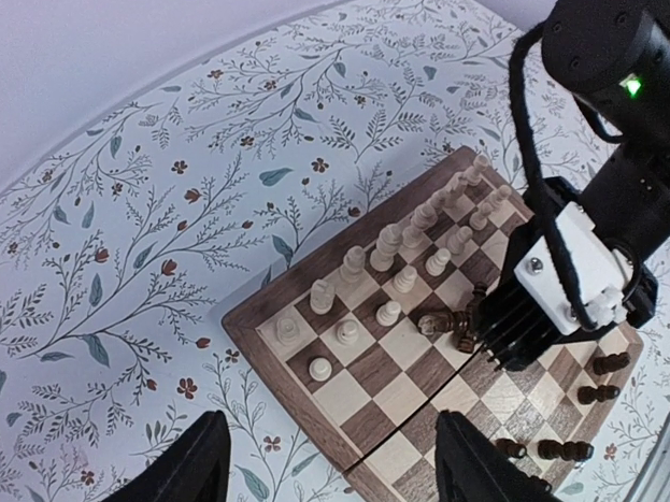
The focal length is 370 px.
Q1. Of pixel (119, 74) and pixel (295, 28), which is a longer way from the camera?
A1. pixel (295, 28)

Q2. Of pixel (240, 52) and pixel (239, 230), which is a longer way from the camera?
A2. pixel (240, 52)

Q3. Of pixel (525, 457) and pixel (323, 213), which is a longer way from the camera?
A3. pixel (323, 213)

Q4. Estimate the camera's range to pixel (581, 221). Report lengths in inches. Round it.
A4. 6

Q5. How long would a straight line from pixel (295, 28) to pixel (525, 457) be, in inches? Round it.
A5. 22

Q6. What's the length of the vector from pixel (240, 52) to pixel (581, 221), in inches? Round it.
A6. 17

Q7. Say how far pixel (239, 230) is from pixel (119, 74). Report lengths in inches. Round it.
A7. 11

